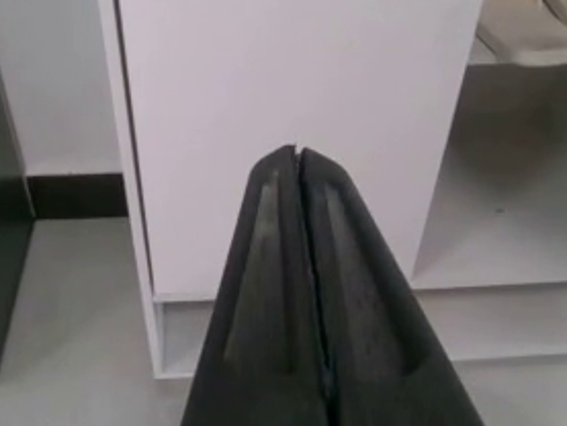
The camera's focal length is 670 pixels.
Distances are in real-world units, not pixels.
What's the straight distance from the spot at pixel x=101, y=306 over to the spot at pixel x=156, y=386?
0.120 m
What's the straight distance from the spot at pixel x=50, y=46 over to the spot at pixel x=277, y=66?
0.355 m
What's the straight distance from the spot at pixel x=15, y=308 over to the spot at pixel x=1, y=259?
0.066 m
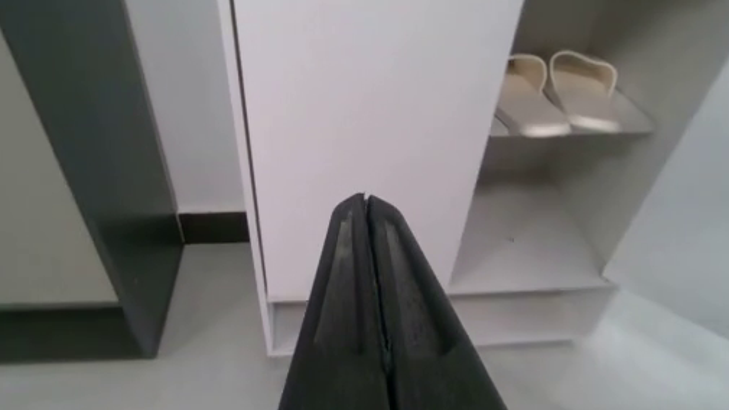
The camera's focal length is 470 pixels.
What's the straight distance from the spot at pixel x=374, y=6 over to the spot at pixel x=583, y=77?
0.345 m
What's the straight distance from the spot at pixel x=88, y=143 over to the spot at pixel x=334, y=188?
0.264 m
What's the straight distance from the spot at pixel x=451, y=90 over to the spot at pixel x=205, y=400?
0.494 m
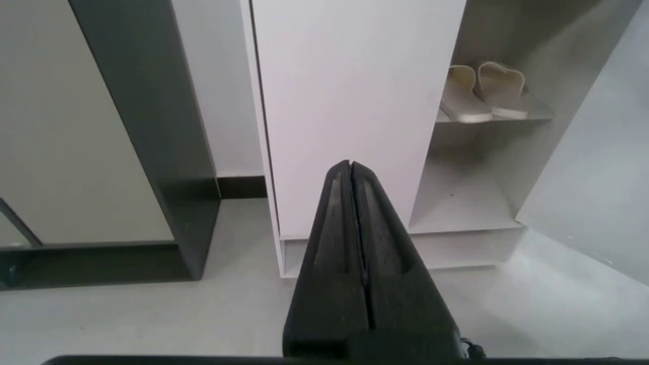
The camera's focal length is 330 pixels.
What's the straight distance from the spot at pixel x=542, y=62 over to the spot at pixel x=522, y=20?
0.108 m
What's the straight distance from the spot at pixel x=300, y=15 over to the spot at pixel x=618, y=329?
0.786 m
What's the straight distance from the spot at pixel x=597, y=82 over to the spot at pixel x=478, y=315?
0.439 m
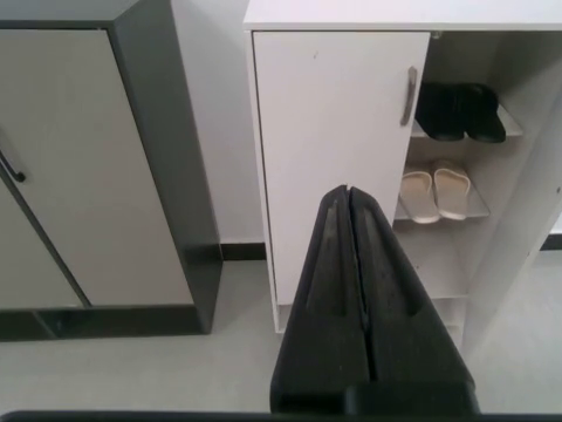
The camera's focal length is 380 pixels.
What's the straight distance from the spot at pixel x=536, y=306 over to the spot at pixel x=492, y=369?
0.246 m
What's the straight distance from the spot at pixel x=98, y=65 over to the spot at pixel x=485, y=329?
0.853 m
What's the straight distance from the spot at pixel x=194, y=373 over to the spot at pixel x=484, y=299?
0.669 m
